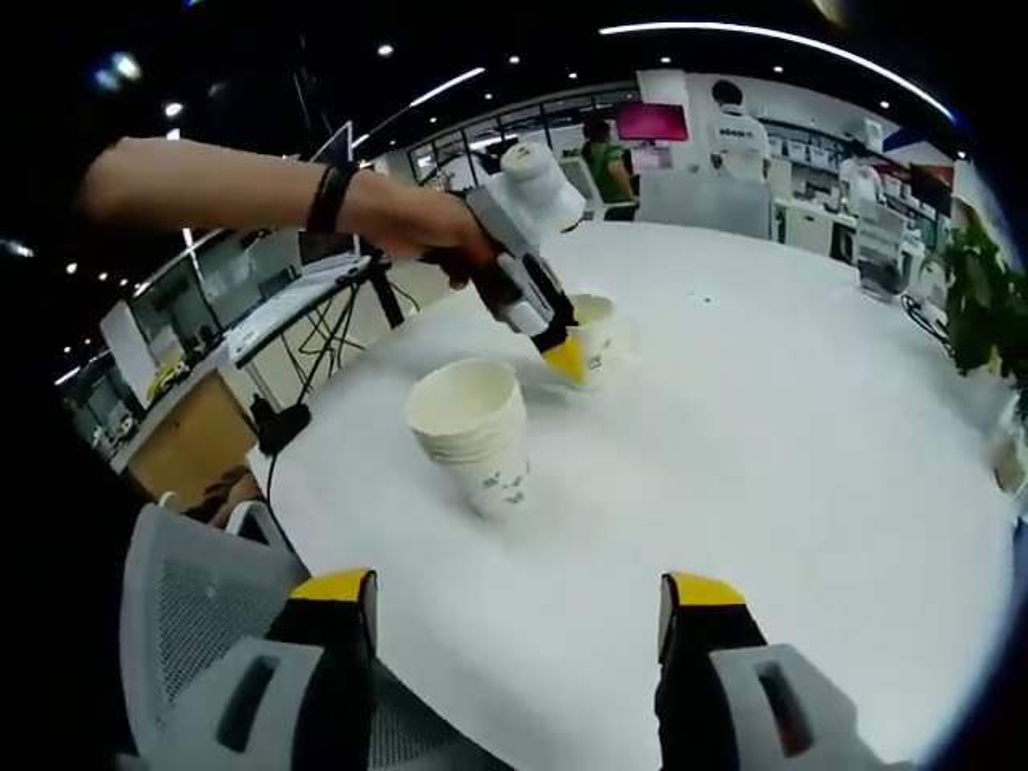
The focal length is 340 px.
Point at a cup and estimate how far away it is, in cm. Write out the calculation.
Location: (466, 410)
Opposite edges: (447, 365), (507, 514)
Size in pixels = √((507 − 447)² + (514 − 365)²) = 161 px
Physical size ≈ 11.9 cm
Distance from the camera = focal length × physical size ÷ size in pixels = 340 × 11.9 ÷ 161 = 25.1 cm
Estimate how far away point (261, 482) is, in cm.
35.3
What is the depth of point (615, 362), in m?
0.339
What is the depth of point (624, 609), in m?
0.184
